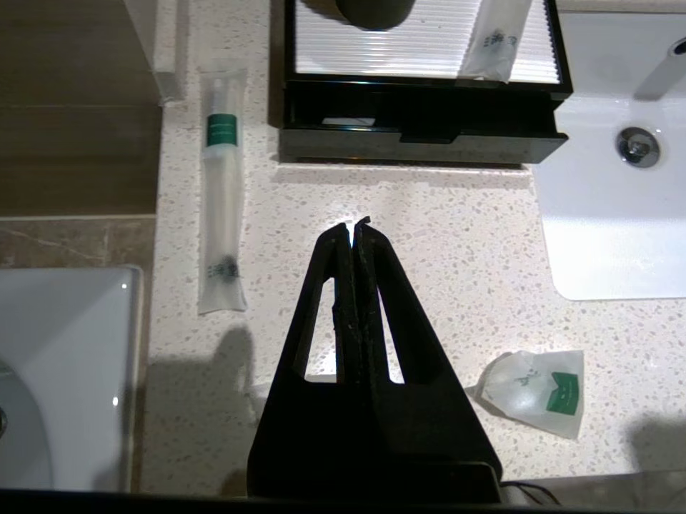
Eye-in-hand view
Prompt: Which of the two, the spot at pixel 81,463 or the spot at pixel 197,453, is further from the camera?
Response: spot at pixel 81,463

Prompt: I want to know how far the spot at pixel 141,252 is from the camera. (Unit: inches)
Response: 23.7

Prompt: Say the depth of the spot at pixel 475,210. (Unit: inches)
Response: 15.4

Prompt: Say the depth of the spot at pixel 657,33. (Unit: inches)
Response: 20.5

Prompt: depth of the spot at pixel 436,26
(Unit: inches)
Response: 13.9

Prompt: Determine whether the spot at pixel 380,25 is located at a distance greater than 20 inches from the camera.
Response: no

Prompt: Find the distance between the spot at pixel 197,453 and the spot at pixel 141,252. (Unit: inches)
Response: 14.5

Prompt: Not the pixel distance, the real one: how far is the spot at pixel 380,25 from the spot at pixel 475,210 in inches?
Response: 6.4

